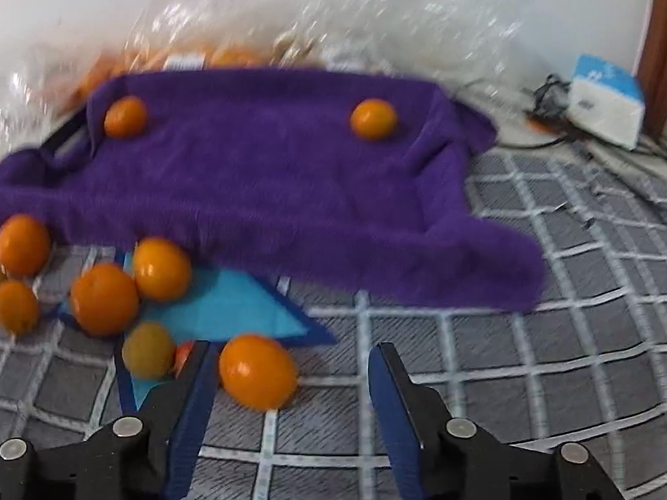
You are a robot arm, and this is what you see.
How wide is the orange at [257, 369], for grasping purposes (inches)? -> About 1.4 in.
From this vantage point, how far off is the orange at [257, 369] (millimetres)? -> About 159 mm.
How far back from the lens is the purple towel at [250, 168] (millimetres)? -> About 283 mm.
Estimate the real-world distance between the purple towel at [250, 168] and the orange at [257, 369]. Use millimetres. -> About 166 mm.
